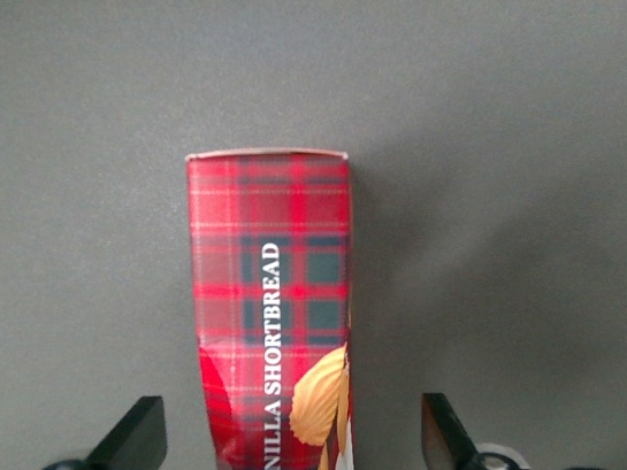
how much behind the spot at pixel 284,441 is the spot at pixel 437,330
[centimeters]
Answer: Roughly 10.2 cm.
From where this photo was taken, how far away is the box @ 268,317, in centimeters?
Answer: Roughly 11.2 cm.
How far into the scene is the spot at pixel 520,40, counting from the camera, in centimeters?
Answer: Roughly 19.7 cm.
distance from camera to the spot at pixel 159,14, in centimeters?
Answer: Roughly 20.3 cm.
Length of the straight line joining the box @ 268,317 and the spot at pixel 284,441, in centimeters?
Answer: Roughly 3.2 cm.
What's the range from the camera to the spot at pixel 565,418, in centimeters?
Answer: Roughly 21.6 cm.
